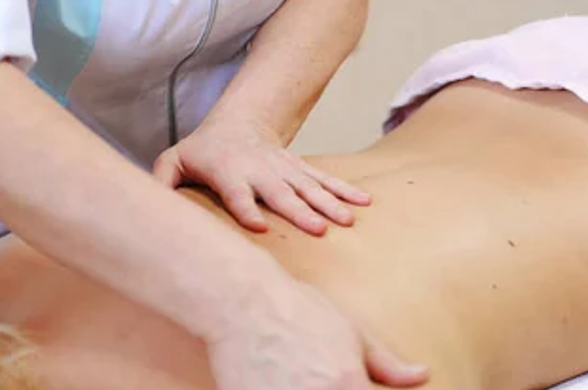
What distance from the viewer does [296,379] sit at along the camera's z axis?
2.68ft

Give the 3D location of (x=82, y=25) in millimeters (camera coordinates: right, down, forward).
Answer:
(-208, -167, 1160)

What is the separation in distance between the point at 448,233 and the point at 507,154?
17cm

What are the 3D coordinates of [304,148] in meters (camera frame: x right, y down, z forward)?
(0.02, -0.10, 2.45)

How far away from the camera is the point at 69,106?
1.26m

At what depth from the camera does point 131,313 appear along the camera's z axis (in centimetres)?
100

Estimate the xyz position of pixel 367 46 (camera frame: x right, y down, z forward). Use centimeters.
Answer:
(15, -31, 248)

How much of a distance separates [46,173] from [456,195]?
1.43 ft

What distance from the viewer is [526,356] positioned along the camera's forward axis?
107 centimetres

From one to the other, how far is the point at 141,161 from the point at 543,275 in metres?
0.52

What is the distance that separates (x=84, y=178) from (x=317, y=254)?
0.82 ft

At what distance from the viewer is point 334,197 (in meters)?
1.11

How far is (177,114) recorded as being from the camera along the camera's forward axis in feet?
4.54

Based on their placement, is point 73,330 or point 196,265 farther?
point 73,330

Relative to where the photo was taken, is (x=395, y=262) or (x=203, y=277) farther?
(x=395, y=262)

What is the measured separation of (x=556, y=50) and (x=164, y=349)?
0.61 metres

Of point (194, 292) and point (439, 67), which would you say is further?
point (439, 67)

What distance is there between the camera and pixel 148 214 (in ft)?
2.83

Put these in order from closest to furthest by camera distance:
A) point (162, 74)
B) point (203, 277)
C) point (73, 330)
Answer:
point (203, 277) < point (73, 330) < point (162, 74)

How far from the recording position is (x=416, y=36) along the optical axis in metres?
2.56

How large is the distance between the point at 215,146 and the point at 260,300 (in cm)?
34

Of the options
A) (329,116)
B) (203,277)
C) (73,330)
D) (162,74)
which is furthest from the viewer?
(329,116)

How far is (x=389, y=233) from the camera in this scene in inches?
42.6
